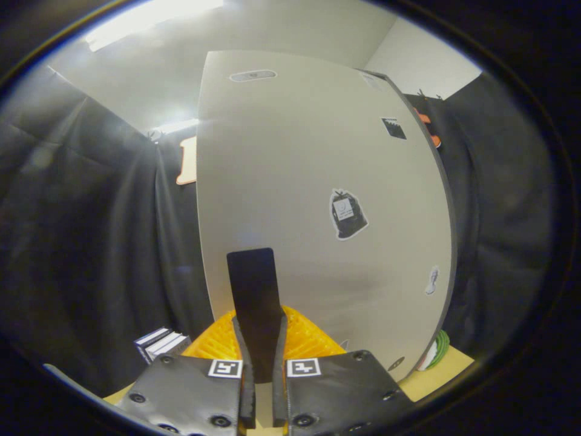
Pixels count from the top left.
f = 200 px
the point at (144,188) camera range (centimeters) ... 79.9
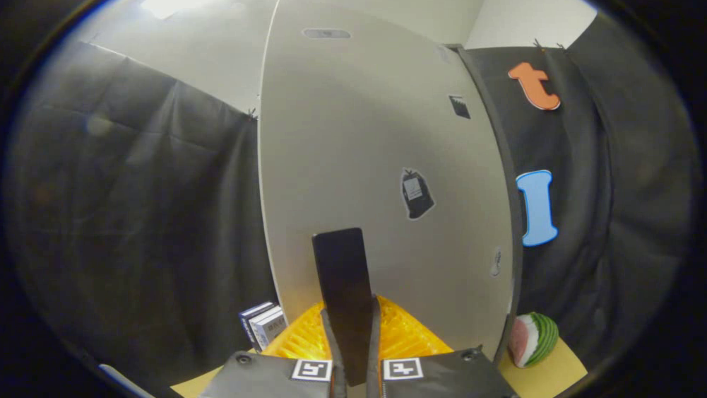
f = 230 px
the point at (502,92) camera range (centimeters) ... 61.2
